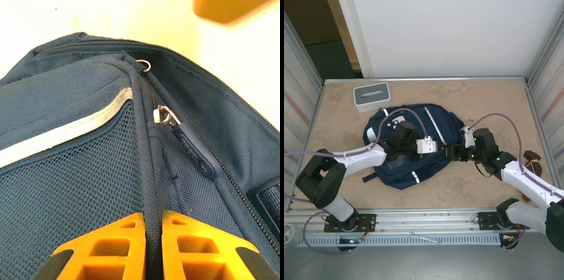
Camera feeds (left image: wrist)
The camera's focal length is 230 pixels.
- Must the end effector translate rightward to align with the student bag near (54, 105)?
- No.
- What is the remaining forward travel for the fingers to reach the student bag near (54, 105) (centimetres)?
- About 6.0 centimeters.
- Please report the up or down distance, in the wrist camera image, between the gripper's pointing line and the student bag near (54, 105). Answer in centimetres.
- Up by 3.1 centimeters.
